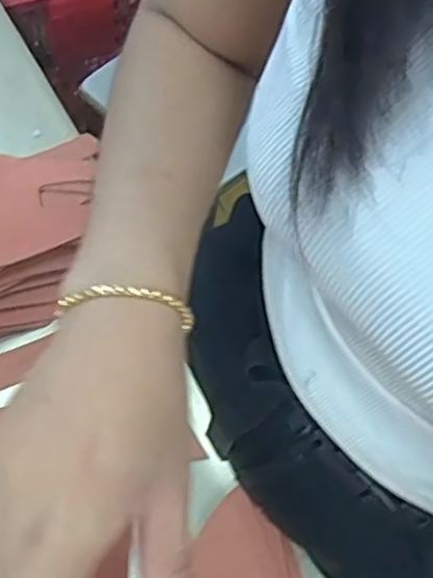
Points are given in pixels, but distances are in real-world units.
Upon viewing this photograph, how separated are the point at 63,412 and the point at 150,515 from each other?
5.0 centimetres

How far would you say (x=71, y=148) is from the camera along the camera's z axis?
69.6 cm

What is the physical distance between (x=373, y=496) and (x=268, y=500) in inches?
3.37

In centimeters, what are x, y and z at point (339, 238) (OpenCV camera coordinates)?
(4.3, -1.8, 26.6)

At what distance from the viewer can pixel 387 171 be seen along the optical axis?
0.797 feet

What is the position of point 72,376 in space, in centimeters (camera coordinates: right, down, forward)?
(-5.3, 3.2, 25.8)

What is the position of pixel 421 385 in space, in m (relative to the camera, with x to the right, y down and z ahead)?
(0.074, 0.035, 0.278)

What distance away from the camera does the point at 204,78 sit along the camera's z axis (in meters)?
0.364

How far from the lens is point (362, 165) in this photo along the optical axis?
0.247 meters

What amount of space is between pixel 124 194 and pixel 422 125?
0.135m

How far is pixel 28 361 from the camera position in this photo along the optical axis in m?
0.605

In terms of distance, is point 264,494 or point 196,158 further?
point 264,494

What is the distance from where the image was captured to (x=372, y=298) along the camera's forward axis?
27.1cm

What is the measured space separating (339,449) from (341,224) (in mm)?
181

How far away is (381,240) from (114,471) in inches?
4.74

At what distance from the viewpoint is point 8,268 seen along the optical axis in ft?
1.933

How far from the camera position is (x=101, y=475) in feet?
0.789

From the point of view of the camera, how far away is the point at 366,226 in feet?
0.841

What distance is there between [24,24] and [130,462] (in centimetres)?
97.5
